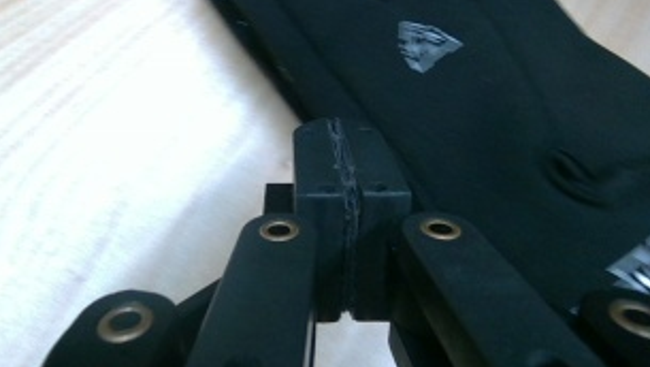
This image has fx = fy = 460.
(1) What's the 3D distance the point at (188, 71) to the point at (386, 103)?
Solution: 62mm
(2) Tell me how far into the scene the point at (435, 69) sits, measured from the camera.
Solution: 153mm
(3) What's the range from the camera to the point at (18, 73)?
Solution: 130mm
